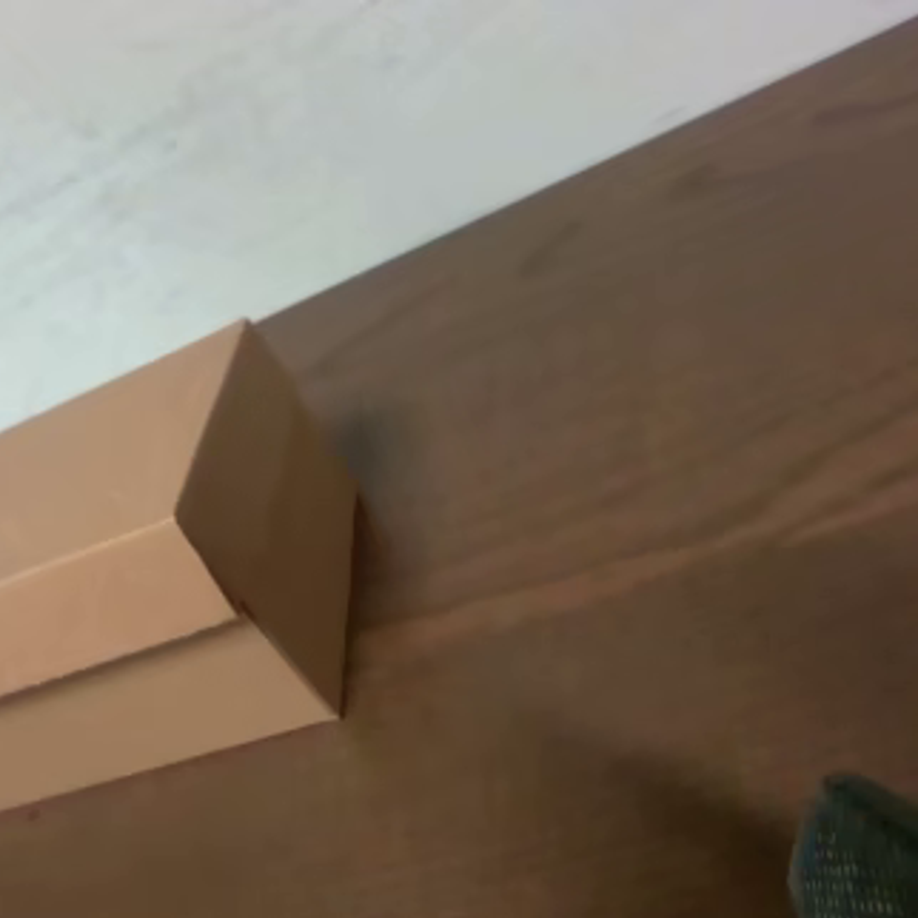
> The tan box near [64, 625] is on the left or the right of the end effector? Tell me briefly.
Left, I think.
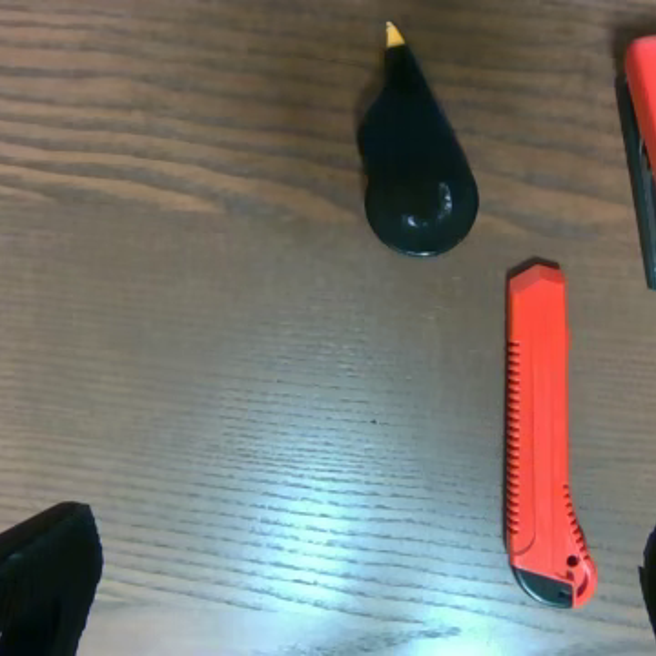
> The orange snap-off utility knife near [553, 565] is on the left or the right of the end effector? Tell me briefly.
Right, I think.
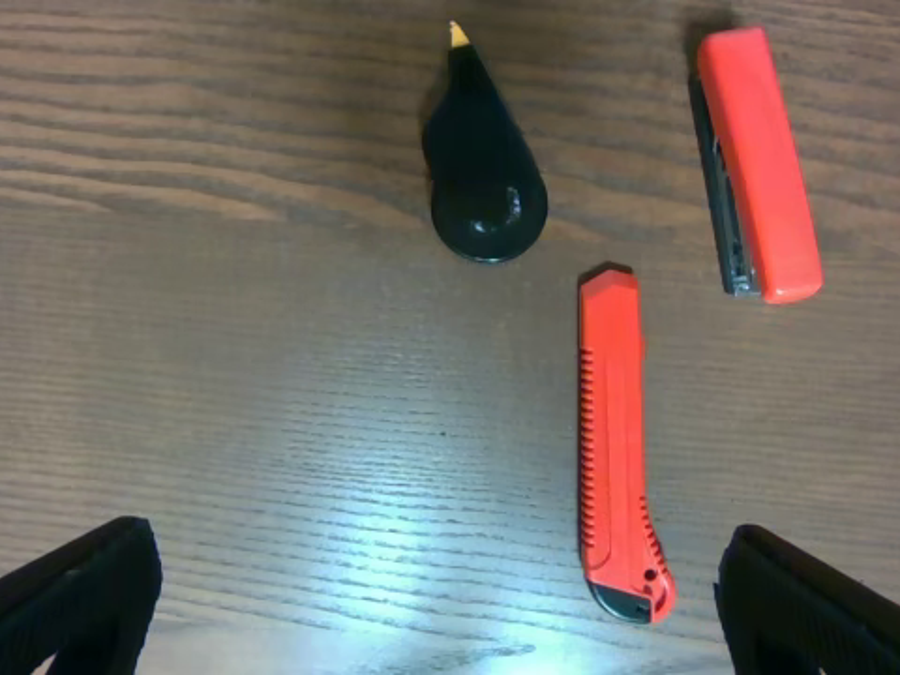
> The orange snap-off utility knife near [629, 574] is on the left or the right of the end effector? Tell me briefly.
Right, I think.
